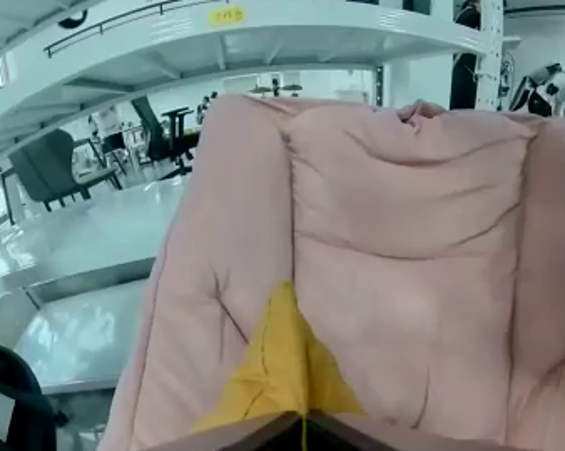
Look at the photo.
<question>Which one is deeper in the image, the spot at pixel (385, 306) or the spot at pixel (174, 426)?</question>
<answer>spot at pixel (385, 306)</answer>
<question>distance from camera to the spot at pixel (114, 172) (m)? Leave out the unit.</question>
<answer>1.415</answer>
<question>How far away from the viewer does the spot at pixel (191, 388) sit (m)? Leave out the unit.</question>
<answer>0.221</answer>
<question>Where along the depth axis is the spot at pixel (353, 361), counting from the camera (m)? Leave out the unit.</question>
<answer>0.328</answer>
